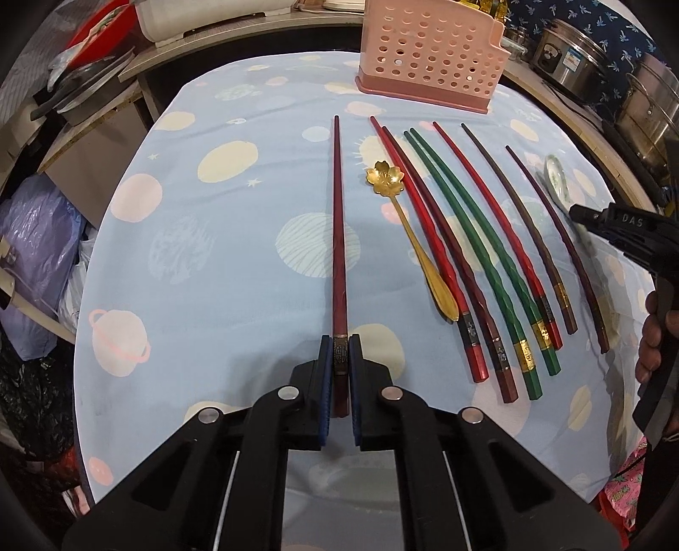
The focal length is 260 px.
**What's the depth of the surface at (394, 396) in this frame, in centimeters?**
roughly 6.8 centimeters

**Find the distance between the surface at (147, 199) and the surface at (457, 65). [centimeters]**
roughly 34.9 centimeters

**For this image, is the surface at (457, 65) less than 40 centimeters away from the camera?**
yes

